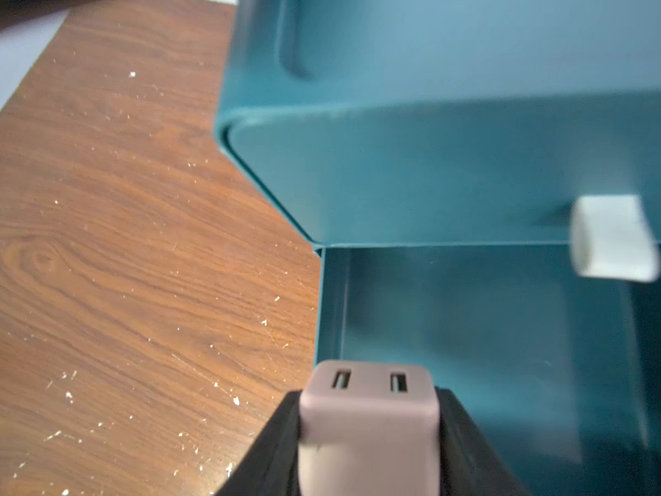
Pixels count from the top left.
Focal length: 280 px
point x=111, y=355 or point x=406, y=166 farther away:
Point x=111, y=355.
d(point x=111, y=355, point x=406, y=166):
34cm.
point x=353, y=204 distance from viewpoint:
9cm.
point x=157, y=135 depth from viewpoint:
37cm.
